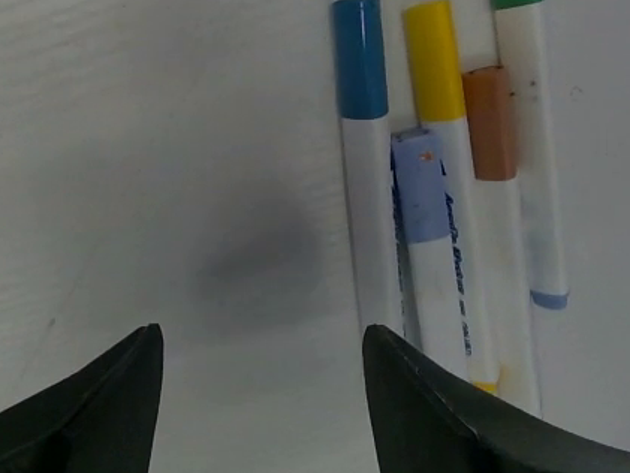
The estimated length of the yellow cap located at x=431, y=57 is 0.031 metres.
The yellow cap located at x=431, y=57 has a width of 0.013 metres.
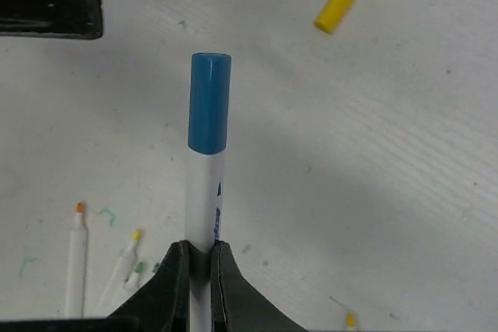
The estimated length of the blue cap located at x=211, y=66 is 0.030 metres.
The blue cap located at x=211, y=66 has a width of 0.011 metres.
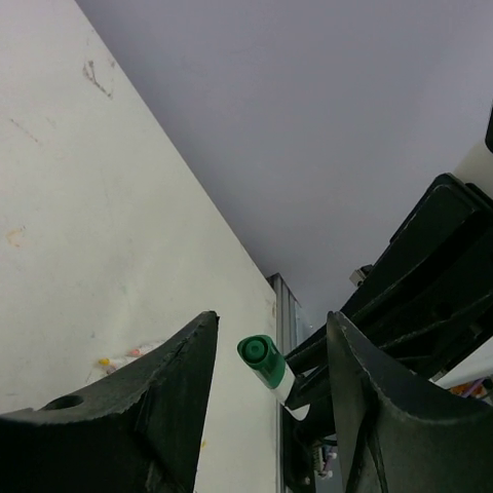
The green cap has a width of 0.011 metres.
